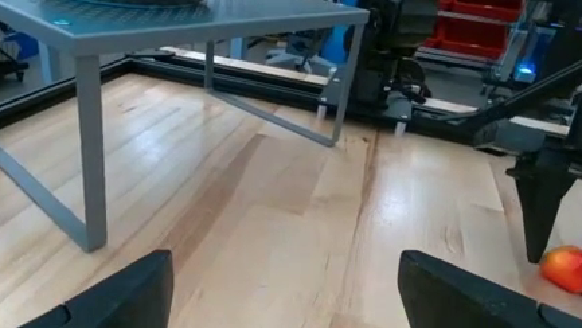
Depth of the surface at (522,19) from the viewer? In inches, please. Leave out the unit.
143.8

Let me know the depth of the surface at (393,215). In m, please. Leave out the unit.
0.415

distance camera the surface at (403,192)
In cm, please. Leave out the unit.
46.0

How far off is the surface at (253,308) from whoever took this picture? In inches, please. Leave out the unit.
11.1

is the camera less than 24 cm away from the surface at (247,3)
no

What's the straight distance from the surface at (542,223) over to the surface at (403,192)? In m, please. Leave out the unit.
0.132

